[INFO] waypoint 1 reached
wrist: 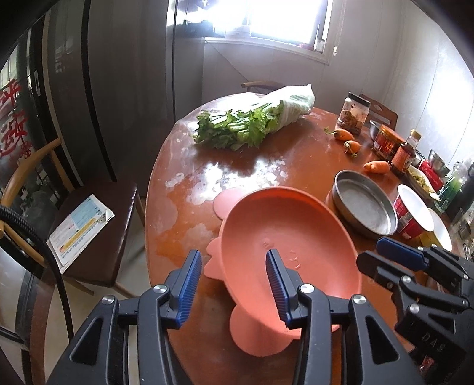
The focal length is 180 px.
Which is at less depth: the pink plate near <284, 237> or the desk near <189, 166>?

The pink plate.

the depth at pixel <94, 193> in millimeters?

597 mm.

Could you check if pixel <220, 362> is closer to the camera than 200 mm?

Yes.

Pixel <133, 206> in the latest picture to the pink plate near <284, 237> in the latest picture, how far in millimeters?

597 mm.

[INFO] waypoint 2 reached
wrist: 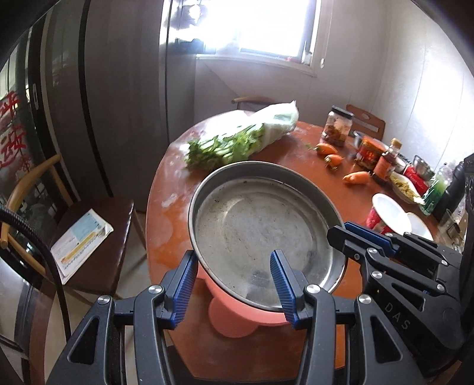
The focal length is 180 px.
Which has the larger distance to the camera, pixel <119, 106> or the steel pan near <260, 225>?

Pixel <119, 106>.

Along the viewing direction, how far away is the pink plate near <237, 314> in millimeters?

142 mm.

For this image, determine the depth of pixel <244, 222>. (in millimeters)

156 mm.

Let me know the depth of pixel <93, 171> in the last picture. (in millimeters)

936 mm.

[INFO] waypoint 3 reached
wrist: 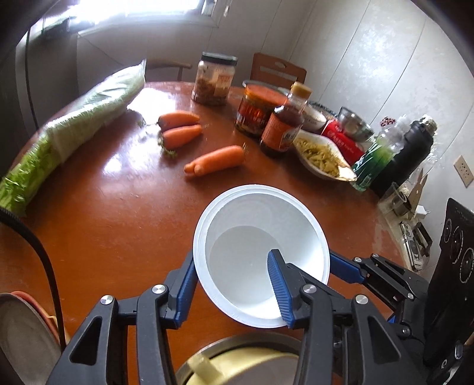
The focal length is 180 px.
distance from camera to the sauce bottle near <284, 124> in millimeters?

288 mm.

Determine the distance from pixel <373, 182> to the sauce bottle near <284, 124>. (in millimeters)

354 mm.

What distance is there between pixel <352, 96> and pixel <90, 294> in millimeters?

1254 mm.

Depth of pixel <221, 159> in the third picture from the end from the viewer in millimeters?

282 mm.

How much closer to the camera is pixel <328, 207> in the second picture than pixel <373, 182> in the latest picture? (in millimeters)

257 mm.

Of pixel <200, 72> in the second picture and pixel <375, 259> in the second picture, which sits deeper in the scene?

Pixel <200, 72> in the second picture.

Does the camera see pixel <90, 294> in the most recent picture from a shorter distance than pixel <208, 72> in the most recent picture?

Yes.

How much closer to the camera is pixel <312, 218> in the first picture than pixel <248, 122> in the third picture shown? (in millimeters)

162 mm.

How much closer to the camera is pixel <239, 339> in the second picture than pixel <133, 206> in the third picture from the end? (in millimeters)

446 mm.

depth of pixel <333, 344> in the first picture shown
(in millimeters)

120 mm.

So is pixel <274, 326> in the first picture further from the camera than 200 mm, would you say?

No.

